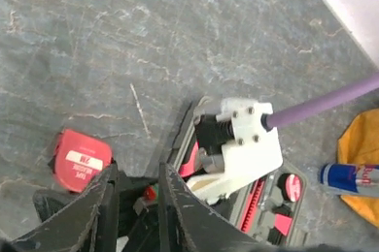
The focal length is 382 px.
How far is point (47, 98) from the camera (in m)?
0.393
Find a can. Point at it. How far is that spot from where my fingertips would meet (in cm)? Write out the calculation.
Where the fingertips would meet: pixel (137, 176), depth: about 14.9 cm
Can: pixel (367, 179), depth: about 57.8 cm
Forward = object depth - fingertip depth = 57.8 - 14.9 = 42.9 cm
Right of the fingertips: about 34.7 cm
Down from the fingertips: about 6.3 cm
Straight-line distance = sqrt(forward^2 + right^2 + down^2) = sqrt(42.9^2 + 34.7^2 + 6.3^2) = 55.5 cm
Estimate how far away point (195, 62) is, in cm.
50.8
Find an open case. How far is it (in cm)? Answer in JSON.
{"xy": [283, 206], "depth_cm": 56.9}
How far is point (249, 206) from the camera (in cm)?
52.2
